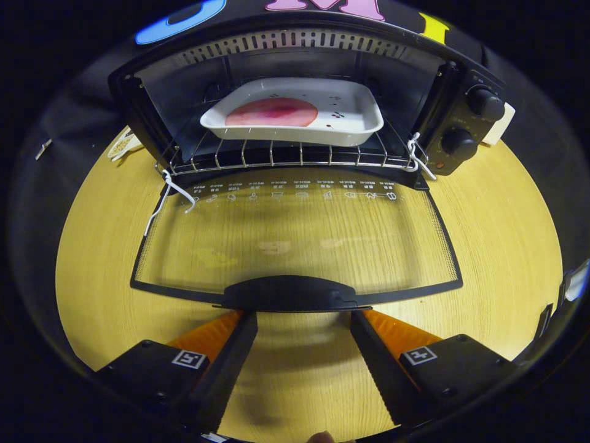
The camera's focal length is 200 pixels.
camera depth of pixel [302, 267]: 16.8 centimeters
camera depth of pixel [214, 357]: 7.2 centimeters
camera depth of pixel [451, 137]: 13.3 centimeters
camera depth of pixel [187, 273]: 16.5 centimeters
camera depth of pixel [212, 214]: 19.3 centimeters
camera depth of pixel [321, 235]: 18.4 centimeters
